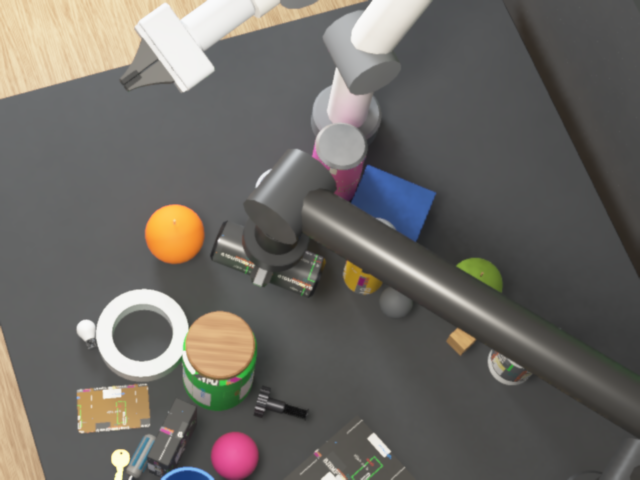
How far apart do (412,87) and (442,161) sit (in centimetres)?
12.0

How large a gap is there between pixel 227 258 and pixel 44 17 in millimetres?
1162

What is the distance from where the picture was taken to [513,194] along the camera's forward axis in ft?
5.401

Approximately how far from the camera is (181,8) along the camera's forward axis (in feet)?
8.080

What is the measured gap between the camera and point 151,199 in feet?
5.224

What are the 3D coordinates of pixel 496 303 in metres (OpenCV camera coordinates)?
(0.173, 0.062, 1.190)

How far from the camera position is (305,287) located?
57.39 inches

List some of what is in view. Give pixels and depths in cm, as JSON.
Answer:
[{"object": "ball", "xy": [234, 456], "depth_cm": 141.7}]

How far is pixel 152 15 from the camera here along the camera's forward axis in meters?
1.303

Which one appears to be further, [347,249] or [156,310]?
[156,310]

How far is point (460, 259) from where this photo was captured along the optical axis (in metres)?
1.602

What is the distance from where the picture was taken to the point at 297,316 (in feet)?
5.084

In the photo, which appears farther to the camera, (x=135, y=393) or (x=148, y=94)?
(x=148, y=94)

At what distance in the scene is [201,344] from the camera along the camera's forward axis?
1376mm

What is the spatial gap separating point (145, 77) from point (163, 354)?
364 millimetres

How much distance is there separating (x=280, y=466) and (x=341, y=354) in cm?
16.3

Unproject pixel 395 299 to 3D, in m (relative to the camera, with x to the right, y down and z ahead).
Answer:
(0.095, 0.075, 1.526)

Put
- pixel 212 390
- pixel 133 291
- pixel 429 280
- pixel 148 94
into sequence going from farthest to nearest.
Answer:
pixel 148 94
pixel 133 291
pixel 212 390
pixel 429 280
